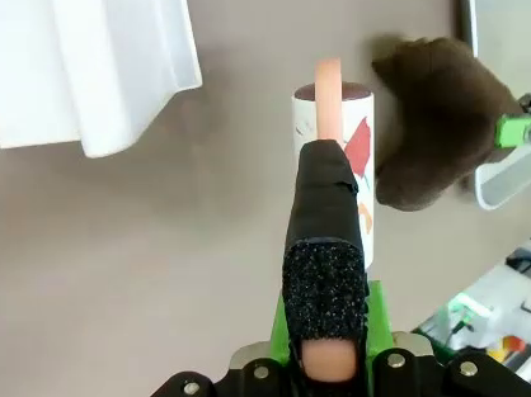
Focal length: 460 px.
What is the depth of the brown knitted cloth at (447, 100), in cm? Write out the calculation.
Actual size ≈ 11.7 cm
Endpoints: (446, 38), (449, 184)
Size in the image = √((449 - 446)² + (184 - 38)²) = 146 px
Distance = focal length × actual size / size in the image = 460 × 11.7 / 146 = 36.9 cm
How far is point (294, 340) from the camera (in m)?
0.109
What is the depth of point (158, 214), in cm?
31.0
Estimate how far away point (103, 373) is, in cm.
31.1
